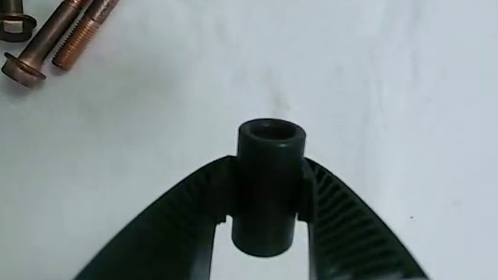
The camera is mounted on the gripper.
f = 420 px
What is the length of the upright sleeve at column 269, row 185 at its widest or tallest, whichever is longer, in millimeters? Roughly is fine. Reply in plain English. The real-world length of the upright sleeve at column 269, row 185 comes to approximately 44 mm.
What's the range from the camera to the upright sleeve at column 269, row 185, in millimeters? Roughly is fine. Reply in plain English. The camera is separated from the upright sleeve at column 269, row 185 by 125 mm.
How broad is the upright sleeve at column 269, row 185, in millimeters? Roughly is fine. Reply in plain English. From the image, the width of the upright sleeve at column 269, row 185 is estimated at 20 mm.
